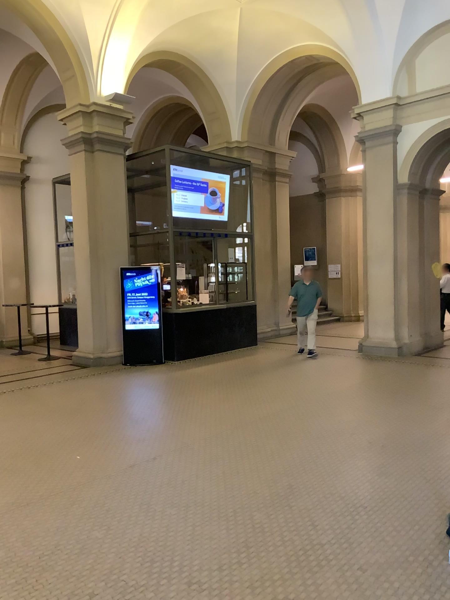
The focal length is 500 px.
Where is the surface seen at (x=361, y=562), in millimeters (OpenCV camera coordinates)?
(761, 1497, 2773)

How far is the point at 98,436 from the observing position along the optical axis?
4.99 metres

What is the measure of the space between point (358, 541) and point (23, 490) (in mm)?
2476

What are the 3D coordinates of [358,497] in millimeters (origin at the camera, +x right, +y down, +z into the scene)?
(957, 1448, 3547)

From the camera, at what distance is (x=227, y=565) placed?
9.12 feet

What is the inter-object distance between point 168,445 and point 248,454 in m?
0.79

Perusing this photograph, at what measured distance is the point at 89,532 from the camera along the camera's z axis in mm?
3176

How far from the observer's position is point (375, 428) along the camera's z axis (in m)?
4.98

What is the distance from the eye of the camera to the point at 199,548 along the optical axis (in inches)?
116

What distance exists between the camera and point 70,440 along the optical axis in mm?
4863

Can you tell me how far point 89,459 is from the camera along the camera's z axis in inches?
173

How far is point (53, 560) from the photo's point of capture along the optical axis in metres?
2.88

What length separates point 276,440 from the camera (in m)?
4.77

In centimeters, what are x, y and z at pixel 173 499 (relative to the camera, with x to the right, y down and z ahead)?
(-36, 148, 359)
